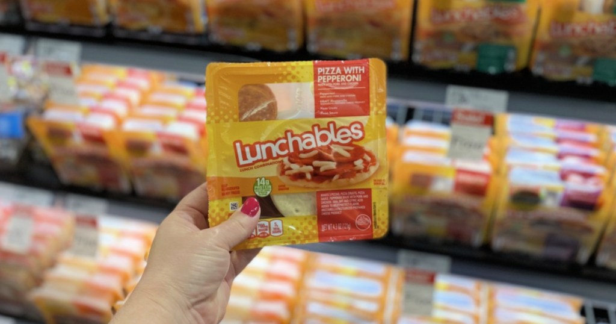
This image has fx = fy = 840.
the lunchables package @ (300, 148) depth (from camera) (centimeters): 77.9
